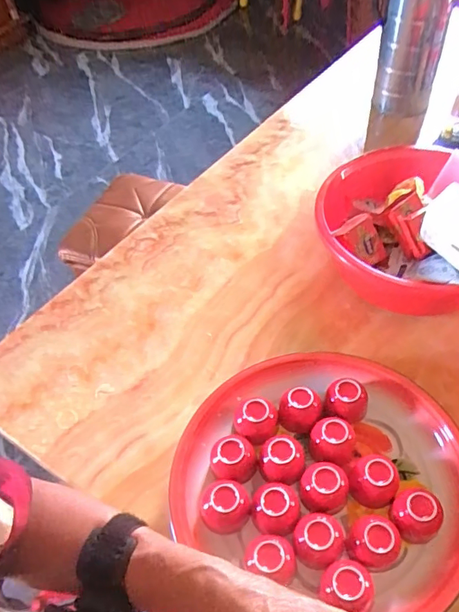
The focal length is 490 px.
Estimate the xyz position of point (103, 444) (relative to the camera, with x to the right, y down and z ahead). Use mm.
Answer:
(-157, 177, 611)

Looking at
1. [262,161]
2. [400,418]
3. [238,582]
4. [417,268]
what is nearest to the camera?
[238,582]

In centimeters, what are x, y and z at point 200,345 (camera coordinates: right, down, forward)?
(-4.0, 5.9, 69.6)

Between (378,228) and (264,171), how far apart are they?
32.8 centimetres

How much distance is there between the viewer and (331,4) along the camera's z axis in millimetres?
2560

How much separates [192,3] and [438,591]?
251.6cm

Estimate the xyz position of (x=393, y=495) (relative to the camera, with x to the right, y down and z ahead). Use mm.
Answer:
(178, 208, 500)

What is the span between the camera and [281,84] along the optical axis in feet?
7.559

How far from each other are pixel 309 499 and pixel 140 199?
101.2cm

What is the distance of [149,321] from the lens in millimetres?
742

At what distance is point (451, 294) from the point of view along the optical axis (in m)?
0.607

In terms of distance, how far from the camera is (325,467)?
518 millimetres

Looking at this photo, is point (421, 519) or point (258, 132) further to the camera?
point (258, 132)

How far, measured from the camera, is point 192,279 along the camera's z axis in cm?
78.4

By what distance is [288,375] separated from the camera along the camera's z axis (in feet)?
2.016

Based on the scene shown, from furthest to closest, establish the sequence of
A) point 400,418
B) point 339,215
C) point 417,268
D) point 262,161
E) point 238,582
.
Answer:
point 262,161 > point 339,215 > point 417,268 > point 400,418 > point 238,582

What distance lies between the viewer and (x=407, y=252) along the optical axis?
26.66 inches

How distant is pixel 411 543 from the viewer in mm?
484

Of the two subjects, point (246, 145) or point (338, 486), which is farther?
point (246, 145)

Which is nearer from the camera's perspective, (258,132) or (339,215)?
(339,215)

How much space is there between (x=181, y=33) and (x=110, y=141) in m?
0.818

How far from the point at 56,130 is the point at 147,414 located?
2.012 metres

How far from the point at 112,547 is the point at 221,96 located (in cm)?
219.6
